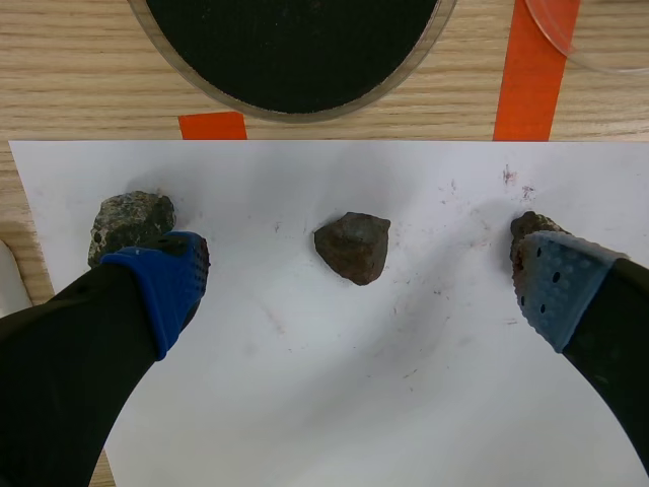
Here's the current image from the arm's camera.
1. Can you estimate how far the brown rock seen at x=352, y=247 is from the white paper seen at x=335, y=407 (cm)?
8.9 centimeters
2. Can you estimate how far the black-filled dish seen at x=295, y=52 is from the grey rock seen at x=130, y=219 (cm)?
6.9 centimeters
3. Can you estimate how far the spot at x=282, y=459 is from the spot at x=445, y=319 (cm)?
10.4 centimeters
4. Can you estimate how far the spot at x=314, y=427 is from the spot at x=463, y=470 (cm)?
8.5 centimeters
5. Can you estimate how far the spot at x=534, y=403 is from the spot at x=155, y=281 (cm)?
18.0 centimeters
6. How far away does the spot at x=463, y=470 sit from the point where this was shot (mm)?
204 millimeters
